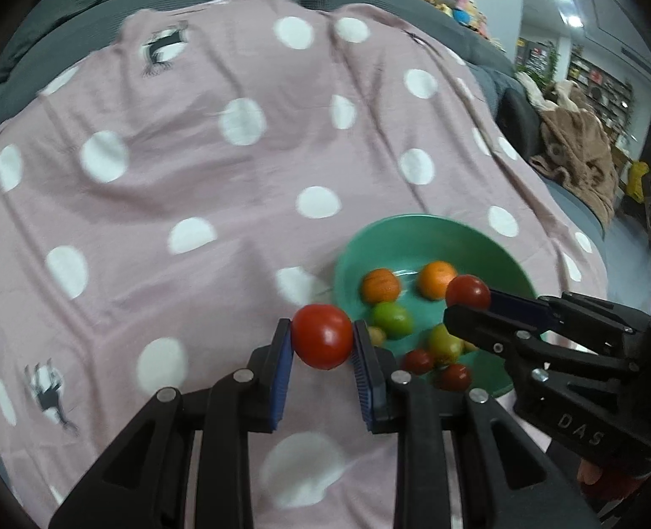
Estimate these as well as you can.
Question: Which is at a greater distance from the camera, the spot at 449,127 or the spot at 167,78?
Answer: The spot at 449,127

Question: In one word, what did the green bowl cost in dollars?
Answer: Unknown

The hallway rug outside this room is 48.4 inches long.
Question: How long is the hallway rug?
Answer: The hallway rug is 48.4 inches long.

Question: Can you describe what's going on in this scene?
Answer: A black gripper holds a round red item above a pinkish fabric with white polka dots, next to a green bowl of small, colorful, fruit-like items. Another black robotic gripper reaches in from the right. Behind them is a room with a brown blanket and shelves.

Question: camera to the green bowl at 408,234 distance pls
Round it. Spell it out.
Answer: Eleven inches

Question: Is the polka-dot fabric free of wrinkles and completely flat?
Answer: No, the fabric has visible creases and folds.

